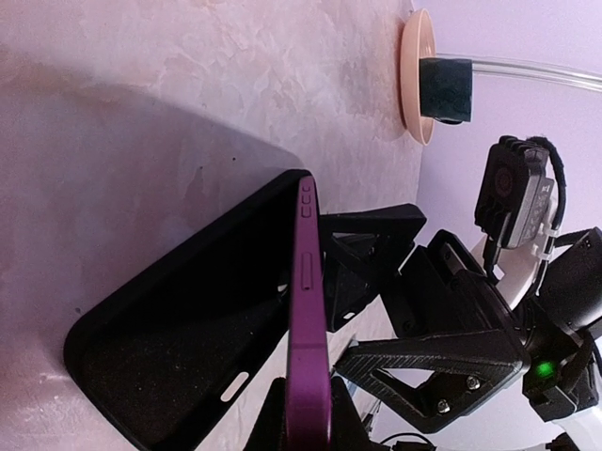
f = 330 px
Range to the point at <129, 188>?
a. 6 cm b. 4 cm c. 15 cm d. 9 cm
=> d.
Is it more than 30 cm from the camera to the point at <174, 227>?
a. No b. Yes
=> a.
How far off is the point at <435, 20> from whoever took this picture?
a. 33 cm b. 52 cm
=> b.
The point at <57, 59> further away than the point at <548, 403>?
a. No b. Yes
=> a.
